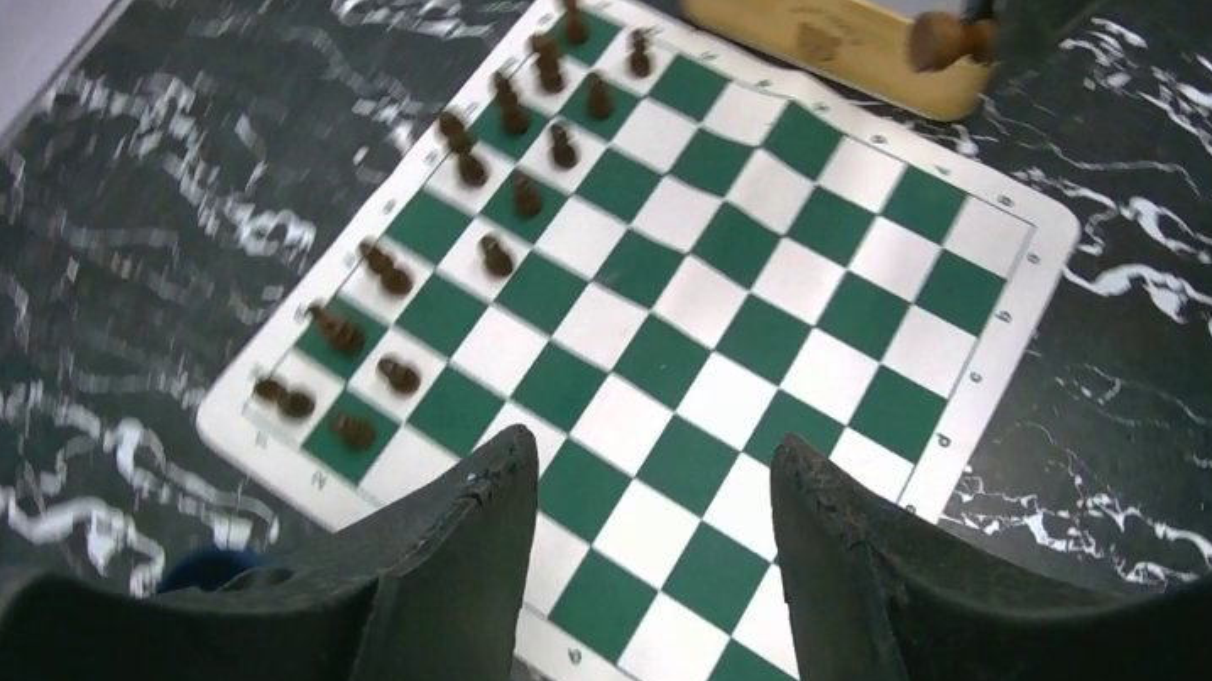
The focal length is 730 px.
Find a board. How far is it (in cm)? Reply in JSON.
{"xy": [783, 277], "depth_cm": 37.6}
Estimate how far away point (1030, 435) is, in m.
0.348
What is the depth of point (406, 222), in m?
0.392
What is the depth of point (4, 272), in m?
0.390
